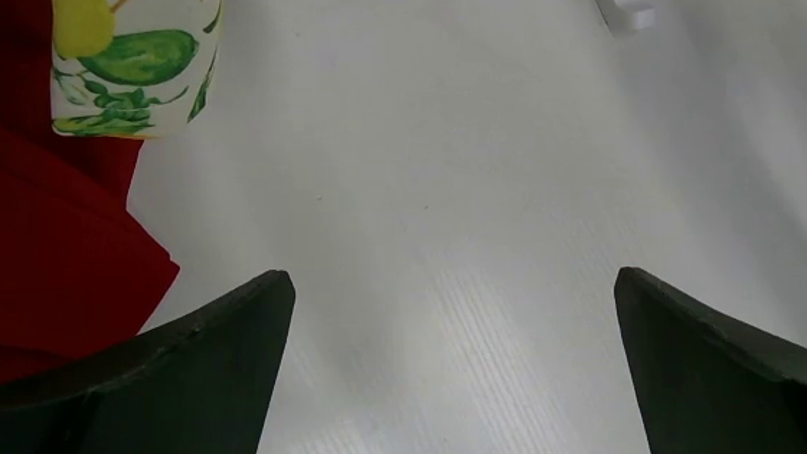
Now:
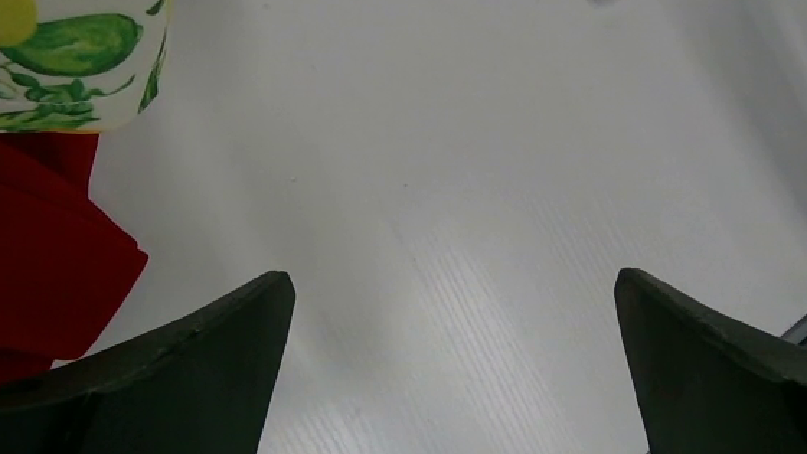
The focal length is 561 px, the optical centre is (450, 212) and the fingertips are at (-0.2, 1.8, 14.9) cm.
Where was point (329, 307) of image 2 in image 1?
[348, 322]
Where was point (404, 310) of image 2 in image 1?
[422, 328]
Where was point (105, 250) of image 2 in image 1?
[138, 259]
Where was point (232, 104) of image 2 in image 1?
[264, 125]
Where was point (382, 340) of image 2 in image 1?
[400, 357]
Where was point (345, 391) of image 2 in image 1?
[363, 406]
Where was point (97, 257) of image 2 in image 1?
[131, 266]
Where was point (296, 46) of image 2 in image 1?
[324, 72]
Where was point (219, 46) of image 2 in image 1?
[253, 71]
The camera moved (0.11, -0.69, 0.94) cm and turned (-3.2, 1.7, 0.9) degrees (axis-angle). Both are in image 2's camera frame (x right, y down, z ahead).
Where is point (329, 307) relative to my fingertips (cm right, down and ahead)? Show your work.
Match in image 1: (348, 322)
Lens distortion: small
With the camera's turn undone = (348, 322) rotated by (3.2, -1.7, -0.9) degrees = (333, 292)
Shift in y = 292 - 307 = -15 px
Pixels from centre = 292 - 212 = 80 px
Depth = (focal length · move down - pixels from centre · move ahead) / shift = (561 · (-0.69) - 80 · 0.94) / (-15) = (-387.09 - 75.2) / (-15) = -462.29 / (-15) = 30.8 cm
Right of the camera = (x - centre x) · depth / focal length = (329 - 450) · 30.8 / 561 = -6.6 cm
Down from the camera = (y - centre y) · depth / focal length = (307 - 212) · 30.8 / 561 = 5.2 cm
From the fingertips = (right, down, depth) - fingertips = (-6.6, 5.2, 30.8) - (-0.2, 1.8, 14.9) = (-6.4, 3.4, 15.9) cm
Would closing now pinch that exact spot? no
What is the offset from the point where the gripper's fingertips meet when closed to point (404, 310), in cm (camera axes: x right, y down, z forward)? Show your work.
Match in image 1: (422, 328)
Lens distortion: small
With the camera's turn undone = (422, 328) rotated by (3.2, -1.7, -0.9) degrees = (407, 296)
Shift in y = 296 - 310 = -14 px
Pixels from centre = 296 - 212 = 84 px
Depth = (focal length · move down - pixels from centre · move ahead) / shift = (561 · (-0.69) - 84 · 0.94) / (-14) = (-387.09 - 78.96) / (-14) = -466.05 / (-14) = 33.3 cm
Right of the camera = (x - centre x) · depth / focal length = (404 - 450) · 33.3 / 561 = -2.7 cm
Down from the camera = (y - centre y) · depth / focal length = (310 - 212) · 33.3 / 561 = 5.8 cm
From the fingertips = (right, down, depth) - fingertips = (-2.7, 5.8, 33.3) - (-0.2, 1.8, 14.9) = (-2.5, 4.0, 18.4) cm
Would closing now pinch that exact spot? no
